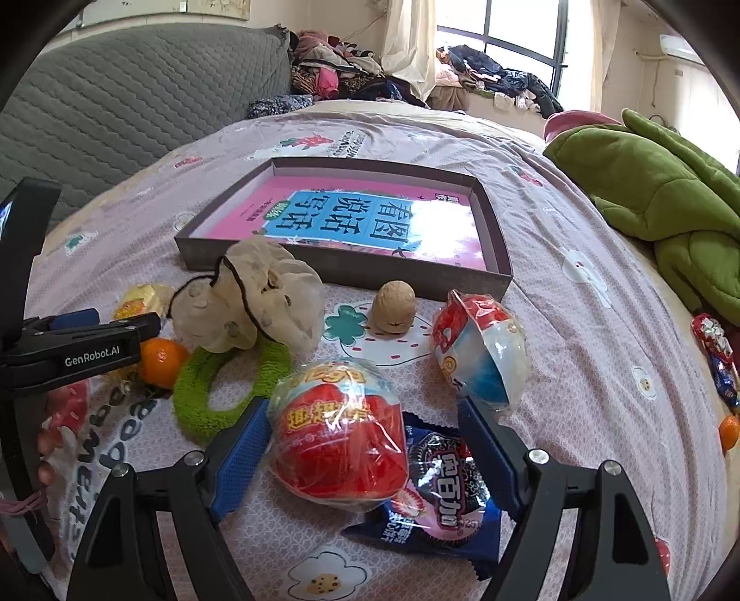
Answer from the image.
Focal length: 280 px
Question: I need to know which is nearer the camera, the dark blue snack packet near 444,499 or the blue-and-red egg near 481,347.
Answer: Pretty sure it's the dark blue snack packet.

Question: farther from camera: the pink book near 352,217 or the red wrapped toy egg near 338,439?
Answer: It's the pink book.

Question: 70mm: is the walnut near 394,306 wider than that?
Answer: No.

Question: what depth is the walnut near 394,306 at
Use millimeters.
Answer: Roughly 172mm.

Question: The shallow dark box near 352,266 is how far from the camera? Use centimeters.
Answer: The camera is 20.7cm from the shallow dark box near 352,266.

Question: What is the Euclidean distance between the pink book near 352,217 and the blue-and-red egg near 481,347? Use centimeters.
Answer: Roughly 21.4cm in a straight line.

